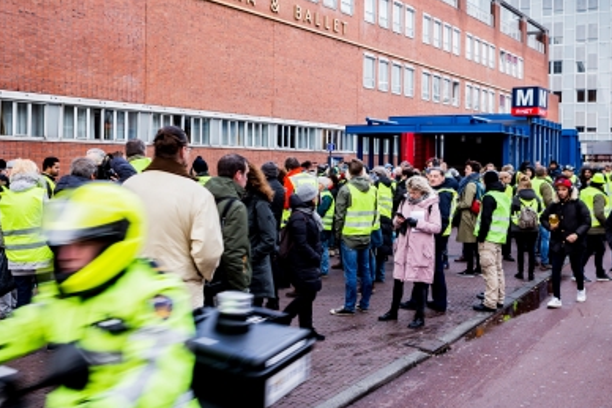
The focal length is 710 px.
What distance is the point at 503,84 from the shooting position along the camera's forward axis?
52.9 meters

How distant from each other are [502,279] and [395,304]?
201 centimetres

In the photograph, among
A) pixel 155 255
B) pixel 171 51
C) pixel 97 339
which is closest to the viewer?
pixel 97 339

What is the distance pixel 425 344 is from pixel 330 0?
25.4 metres

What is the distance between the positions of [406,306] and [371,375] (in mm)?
3306

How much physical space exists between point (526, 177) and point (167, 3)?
13415mm

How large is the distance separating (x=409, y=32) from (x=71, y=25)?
23.9 meters

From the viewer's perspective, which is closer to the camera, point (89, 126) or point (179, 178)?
point (179, 178)

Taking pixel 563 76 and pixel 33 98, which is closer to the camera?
pixel 33 98

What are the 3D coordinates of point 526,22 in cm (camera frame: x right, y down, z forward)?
(1767, -1465, 5762)

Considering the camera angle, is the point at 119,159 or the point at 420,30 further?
the point at 420,30

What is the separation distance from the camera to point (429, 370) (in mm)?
7422

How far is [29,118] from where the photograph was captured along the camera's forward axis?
58.2 ft

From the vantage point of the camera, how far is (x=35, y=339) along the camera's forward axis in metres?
2.76

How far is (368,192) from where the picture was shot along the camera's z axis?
9.36 metres

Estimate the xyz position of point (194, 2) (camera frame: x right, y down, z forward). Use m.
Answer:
(-3.73, -6.78, 23.20)

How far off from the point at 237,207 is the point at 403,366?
2685 mm

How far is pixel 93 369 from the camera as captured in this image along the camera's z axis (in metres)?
2.63

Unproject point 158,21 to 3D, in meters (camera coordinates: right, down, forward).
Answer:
(-4.64, -5.76, 21.73)

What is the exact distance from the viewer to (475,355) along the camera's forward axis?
8073mm

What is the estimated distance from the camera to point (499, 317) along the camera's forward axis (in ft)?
33.0

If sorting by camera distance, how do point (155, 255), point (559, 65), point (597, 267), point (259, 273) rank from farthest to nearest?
1. point (559, 65)
2. point (597, 267)
3. point (259, 273)
4. point (155, 255)

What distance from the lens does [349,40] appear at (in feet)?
107
